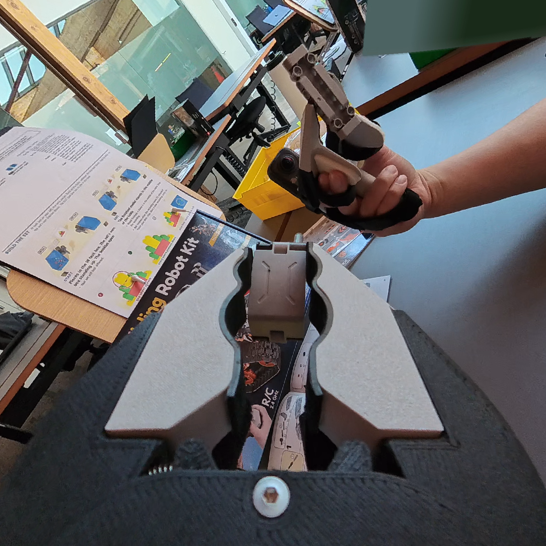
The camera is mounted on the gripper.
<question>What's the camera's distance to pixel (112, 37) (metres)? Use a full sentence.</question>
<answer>The camera sees pixel (112, 37) at a depth of 4.61 metres.</answer>
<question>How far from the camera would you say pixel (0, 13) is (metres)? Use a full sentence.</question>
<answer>The photo places pixel (0, 13) at a depth of 2.49 metres.</answer>
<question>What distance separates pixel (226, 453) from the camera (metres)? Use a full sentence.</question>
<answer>From where the picture was taken, pixel (226, 453) is about 0.37 metres away.</answer>
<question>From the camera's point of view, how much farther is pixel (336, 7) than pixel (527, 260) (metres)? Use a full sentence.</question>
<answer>Relative to pixel (527, 260), pixel (336, 7) is further back by 0.75 metres.</answer>
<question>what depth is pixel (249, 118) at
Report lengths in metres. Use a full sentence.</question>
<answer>The depth of pixel (249, 118) is 3.07 metres.</answer>
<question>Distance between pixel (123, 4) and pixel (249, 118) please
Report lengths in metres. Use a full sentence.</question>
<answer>Between pixel (123, 4) and pixel (249, 118), the distance is 3.62 metres.</answer>
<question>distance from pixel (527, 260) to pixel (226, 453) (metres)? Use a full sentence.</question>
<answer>The straight-line distance between pixel (527, 260) and pixel (226, 453) is 0.41 metres.</answer>
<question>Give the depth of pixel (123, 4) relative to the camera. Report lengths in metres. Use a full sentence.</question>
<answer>The estimated depth of pixel (123, 4) from the camera is 4.79 metres.</answer>
